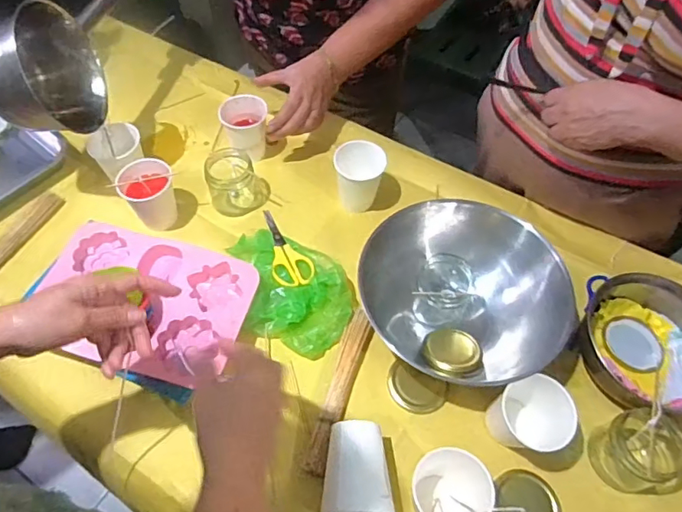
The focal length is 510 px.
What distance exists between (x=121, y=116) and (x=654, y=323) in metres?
0.832

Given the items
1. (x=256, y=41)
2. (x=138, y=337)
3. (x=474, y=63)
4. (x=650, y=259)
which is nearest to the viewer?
(x=138, y=337)

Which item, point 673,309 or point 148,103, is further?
point 148,103

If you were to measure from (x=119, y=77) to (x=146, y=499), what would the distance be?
679 millimetres

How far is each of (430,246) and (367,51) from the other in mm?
313

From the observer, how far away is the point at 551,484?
573mm

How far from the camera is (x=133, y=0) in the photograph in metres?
1.445

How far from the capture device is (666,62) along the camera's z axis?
509mm

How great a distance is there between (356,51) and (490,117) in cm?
22.0

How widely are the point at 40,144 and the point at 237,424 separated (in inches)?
24.48

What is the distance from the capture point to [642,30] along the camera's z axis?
1.684 ft

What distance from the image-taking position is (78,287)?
0.418 m

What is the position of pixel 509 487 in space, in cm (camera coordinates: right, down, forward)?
(17.5, 24.1, 55.9)

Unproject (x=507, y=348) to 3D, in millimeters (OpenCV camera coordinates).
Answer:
(207, 114, 659)

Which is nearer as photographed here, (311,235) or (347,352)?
(347,352)

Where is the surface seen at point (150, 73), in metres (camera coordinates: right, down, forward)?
(-0.335, -0.321, 0.872)

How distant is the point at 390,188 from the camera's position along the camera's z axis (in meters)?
0.770

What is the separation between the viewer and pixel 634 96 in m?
0.518

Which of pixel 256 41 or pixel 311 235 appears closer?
pixel 311 235

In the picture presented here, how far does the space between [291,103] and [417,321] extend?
351 mm

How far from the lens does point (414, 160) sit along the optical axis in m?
0.781

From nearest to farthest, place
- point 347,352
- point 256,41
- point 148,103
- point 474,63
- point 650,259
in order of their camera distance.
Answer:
point 347,352 → point 650,259 → point 148,103 → point 256,41 → point 474,63

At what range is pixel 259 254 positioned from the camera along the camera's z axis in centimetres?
69.1
